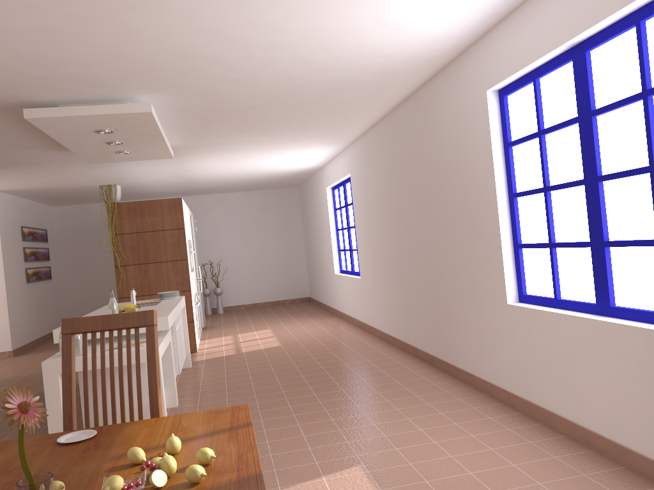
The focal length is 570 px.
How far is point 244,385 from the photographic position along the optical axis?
205 inches

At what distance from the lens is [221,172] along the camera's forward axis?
889 centimetres

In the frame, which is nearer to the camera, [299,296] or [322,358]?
[322,358]

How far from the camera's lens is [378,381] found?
16.1 ft

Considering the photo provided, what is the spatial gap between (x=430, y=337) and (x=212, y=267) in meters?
7.10

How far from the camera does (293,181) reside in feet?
36.4

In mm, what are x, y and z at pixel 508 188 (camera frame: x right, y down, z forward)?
(1216, -378, 3790)

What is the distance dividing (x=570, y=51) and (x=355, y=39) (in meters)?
1.27

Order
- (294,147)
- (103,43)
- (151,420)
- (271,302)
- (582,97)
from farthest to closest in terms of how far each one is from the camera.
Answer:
(271,302) > (294,147) > (103,43) > (582,97) > (151,420)

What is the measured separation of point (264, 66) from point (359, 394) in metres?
2.61

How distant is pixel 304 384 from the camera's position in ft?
16.5

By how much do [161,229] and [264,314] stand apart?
388 cm

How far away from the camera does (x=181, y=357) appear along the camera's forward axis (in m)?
5.63

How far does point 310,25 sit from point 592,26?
1.49 m

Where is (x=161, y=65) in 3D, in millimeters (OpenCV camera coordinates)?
(-1082, -1174, 3697)

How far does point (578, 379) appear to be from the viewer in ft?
10.2

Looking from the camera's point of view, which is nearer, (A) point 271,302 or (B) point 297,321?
(B) point 297,321

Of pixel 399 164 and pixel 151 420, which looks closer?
pixel 151 420

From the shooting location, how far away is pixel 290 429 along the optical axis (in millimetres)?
3836

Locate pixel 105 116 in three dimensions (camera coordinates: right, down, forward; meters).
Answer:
(-1.68, -0.98, 4.29)

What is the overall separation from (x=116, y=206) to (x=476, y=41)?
496 cm

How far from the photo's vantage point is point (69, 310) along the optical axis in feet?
37.4

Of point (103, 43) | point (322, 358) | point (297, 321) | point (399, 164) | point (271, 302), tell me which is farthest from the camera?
point (271, 302)
